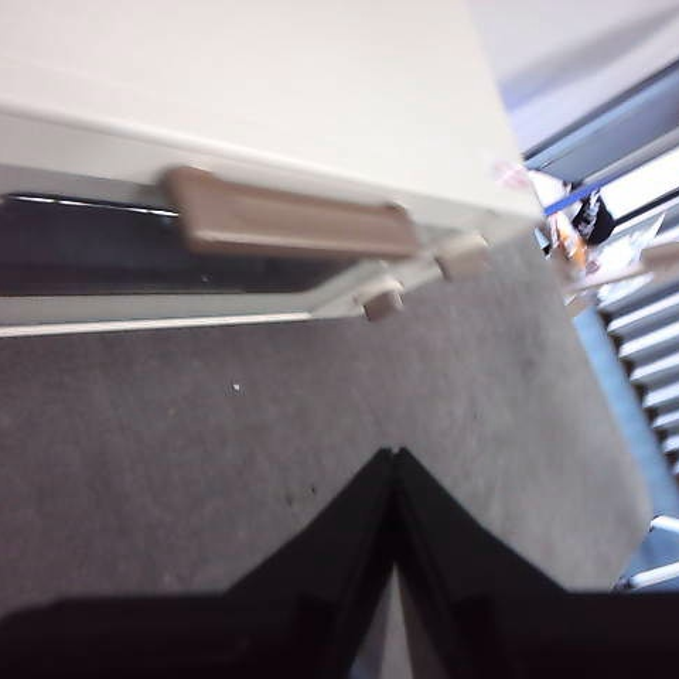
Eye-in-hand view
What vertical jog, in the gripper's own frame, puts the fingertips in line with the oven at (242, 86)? Up: 7.5 cm
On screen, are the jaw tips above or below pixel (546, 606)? Above
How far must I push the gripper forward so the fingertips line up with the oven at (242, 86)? 14.2 cm
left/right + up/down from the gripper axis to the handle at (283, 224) Left: 4.2 cm / up: 2.8 cm
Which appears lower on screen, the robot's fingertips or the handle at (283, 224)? The robot's fingertips
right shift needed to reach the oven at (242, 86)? No
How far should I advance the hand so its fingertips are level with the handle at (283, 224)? 13.6 cm
